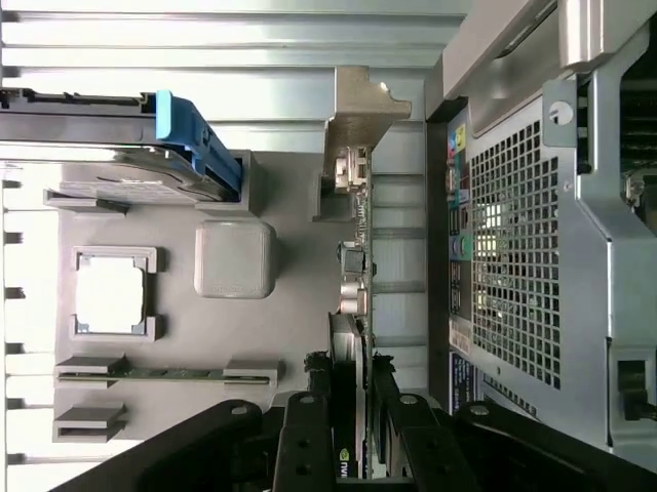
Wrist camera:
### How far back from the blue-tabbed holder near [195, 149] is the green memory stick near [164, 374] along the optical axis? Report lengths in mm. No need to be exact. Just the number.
124

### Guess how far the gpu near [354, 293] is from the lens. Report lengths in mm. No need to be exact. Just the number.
155

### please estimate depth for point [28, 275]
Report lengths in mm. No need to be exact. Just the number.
292

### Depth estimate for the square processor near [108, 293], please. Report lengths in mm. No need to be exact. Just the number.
268

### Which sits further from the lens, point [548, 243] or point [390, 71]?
point [390, 71]

